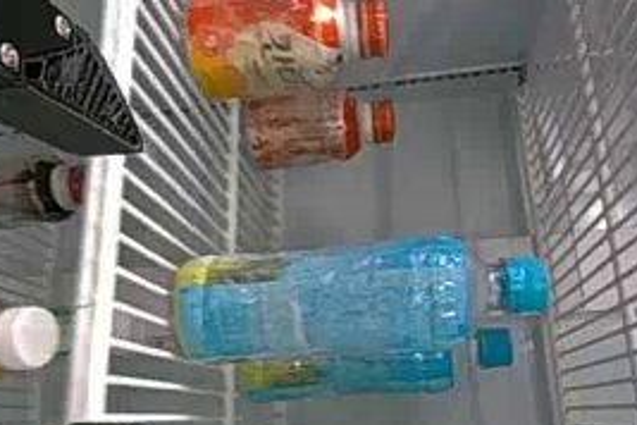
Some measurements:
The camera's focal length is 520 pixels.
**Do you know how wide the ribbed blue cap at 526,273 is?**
2.4 cm

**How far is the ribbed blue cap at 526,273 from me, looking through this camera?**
28.0 cm

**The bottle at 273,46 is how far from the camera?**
32.1 cm

